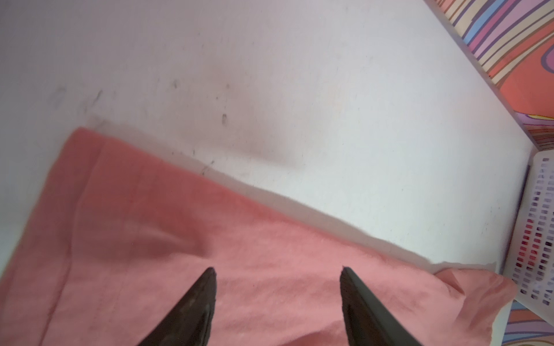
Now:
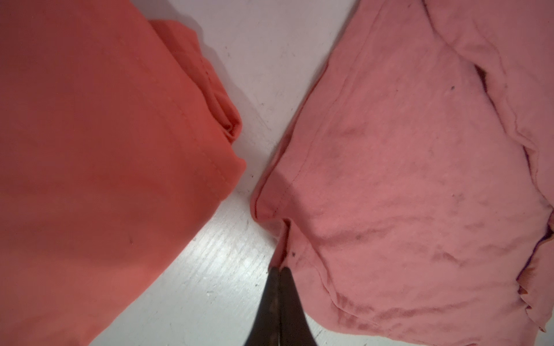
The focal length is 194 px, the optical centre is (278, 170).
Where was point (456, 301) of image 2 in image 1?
out of view
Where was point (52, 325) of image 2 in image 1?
out of view
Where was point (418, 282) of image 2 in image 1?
out of view
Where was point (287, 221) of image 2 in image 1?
moved
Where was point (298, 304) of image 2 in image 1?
on the gripper
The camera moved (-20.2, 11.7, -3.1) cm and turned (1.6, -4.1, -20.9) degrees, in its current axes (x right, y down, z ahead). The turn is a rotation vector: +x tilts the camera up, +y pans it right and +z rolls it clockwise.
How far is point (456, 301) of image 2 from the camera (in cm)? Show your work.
Same point in image 1: out of view, so can't triangulate
Depth by eye ≈ 21.9 cm
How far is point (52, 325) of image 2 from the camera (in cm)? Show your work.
Same point in image 1: out of view, so can't triangulate
Depth by eye ≈ 8.9 cm
